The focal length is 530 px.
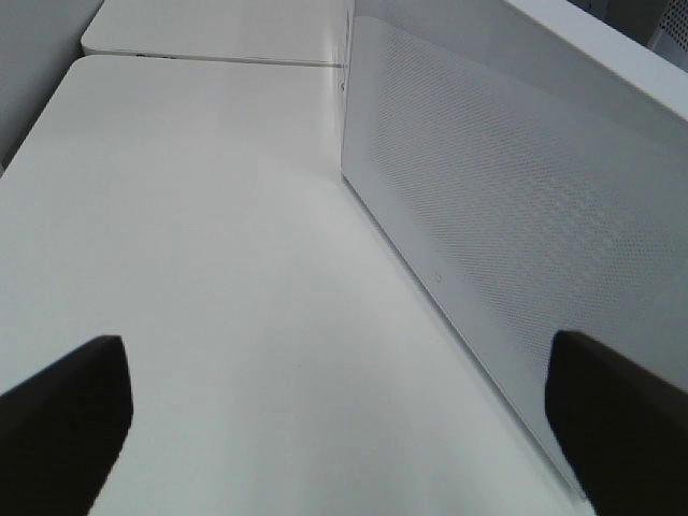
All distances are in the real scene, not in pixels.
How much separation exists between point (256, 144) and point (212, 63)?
7.14 inches

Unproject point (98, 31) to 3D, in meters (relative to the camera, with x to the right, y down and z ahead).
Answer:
(-0.337, -0.281, 0.742)

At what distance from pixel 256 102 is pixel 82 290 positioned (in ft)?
1.00

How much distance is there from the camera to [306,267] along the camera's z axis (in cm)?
47.5

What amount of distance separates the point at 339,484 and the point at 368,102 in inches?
11.61

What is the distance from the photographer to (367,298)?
1.489 feet

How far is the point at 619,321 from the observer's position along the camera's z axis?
0.27 meters

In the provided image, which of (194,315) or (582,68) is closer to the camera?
(582,68)

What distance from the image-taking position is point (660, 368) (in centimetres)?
25.5

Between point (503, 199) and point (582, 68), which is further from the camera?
point (503, 199)

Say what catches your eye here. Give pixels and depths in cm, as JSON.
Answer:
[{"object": "white perforated panel", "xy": [516, 215], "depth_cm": 31.9}]

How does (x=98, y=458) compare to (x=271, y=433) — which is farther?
(x=271, y=433)

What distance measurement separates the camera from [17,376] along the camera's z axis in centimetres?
39.4

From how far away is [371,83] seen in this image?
43.6 centimetres

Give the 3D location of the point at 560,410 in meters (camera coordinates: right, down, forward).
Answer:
(0.047, 0.038, 0.116)

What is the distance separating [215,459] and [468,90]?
11.47 inches

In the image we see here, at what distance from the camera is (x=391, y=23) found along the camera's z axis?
0.38 m

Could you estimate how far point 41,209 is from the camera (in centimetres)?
51.0
